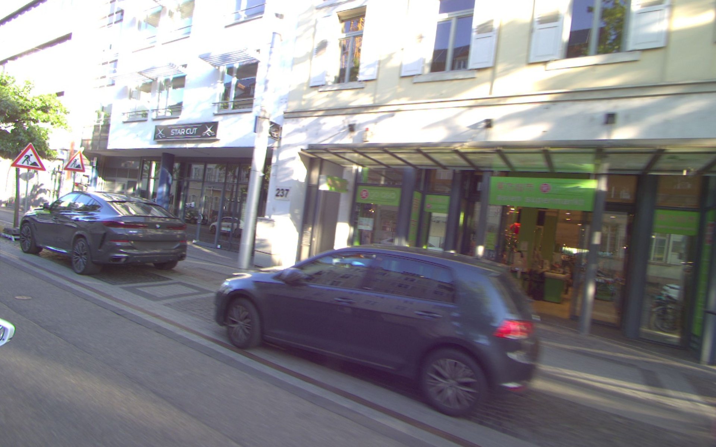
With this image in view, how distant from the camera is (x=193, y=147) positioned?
13.7 m

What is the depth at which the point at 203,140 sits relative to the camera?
1332 centimetres

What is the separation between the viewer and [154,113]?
15.3 m

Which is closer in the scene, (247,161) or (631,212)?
(631,212)

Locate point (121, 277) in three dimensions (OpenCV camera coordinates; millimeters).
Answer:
(-5043, 899, 7801)

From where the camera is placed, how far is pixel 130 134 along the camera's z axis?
16.1 m

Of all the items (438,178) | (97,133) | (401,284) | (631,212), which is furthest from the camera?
(97,133)

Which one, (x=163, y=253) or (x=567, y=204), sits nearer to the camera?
(x=567, y=204)

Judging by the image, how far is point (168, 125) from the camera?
572 inches

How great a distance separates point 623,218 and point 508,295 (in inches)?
263

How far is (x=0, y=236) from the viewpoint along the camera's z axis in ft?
36.9

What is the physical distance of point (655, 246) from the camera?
720 cm

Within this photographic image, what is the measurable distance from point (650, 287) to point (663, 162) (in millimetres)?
2680

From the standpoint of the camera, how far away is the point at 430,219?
10.2 metres

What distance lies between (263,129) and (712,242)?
856 centimetres

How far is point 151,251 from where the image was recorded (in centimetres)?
777

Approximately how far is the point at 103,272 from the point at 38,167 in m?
5.25

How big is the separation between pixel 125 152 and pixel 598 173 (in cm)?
1872

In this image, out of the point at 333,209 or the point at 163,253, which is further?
the point at 333,209

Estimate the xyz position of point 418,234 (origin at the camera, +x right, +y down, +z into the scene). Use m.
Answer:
(1.57, 0.03, 9.72)

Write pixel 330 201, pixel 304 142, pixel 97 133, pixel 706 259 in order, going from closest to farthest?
pixel 706 259, pixel 304 142, pixel 330 201, pixel 97 133

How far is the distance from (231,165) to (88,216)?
746cm

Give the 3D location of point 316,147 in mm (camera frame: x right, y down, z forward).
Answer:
(-1001, -1916, 8510)
